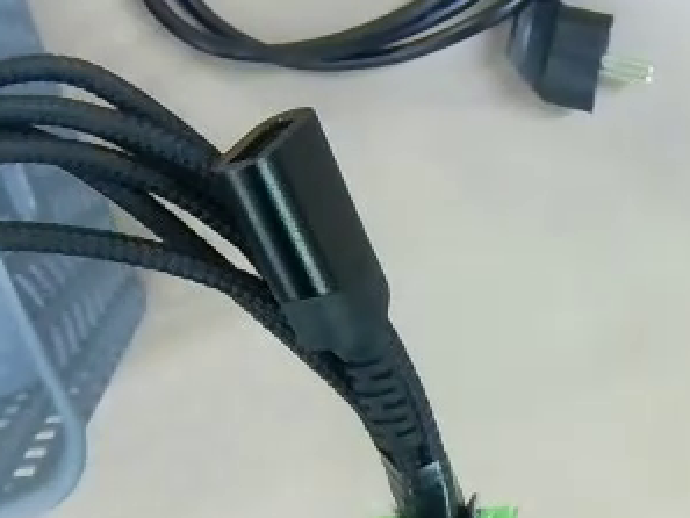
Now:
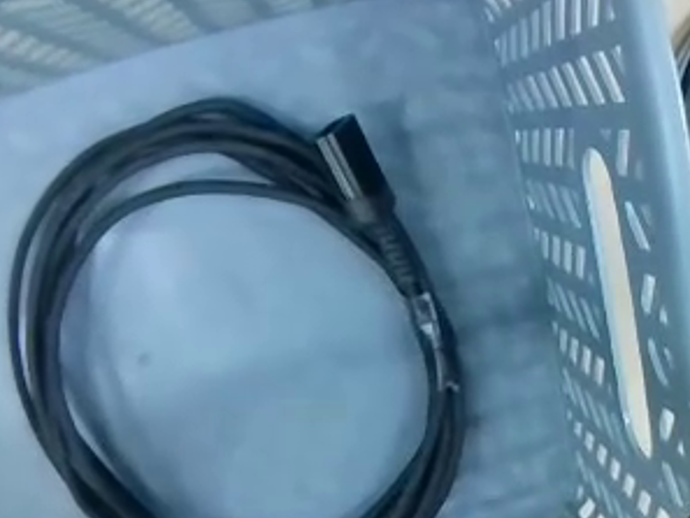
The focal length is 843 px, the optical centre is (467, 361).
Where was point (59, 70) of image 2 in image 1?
out of view
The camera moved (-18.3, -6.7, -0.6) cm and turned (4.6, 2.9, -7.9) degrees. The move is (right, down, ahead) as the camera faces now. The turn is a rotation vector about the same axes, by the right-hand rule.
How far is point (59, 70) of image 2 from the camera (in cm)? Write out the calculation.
Same point in image 1: out of view, so can't triangulate
Depth: about 23.6 cm
